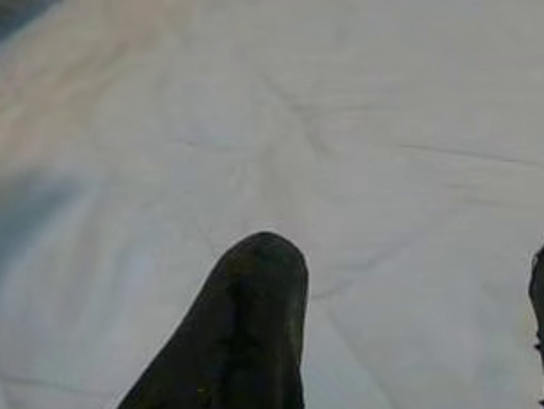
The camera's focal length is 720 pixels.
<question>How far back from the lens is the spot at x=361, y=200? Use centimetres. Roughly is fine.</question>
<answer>approx. 38 cm</answer>
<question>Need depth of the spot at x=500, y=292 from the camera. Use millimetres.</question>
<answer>approx. 318 mm</answer>
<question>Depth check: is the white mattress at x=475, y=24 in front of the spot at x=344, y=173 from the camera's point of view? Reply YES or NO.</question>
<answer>NO</answer>
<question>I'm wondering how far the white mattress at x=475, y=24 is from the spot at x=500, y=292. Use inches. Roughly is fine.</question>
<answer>approx. 10 in</answer>
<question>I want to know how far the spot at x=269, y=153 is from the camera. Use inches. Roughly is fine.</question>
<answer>approx. 17 in</answer>
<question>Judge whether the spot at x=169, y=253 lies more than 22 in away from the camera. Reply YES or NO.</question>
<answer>NO</answer>
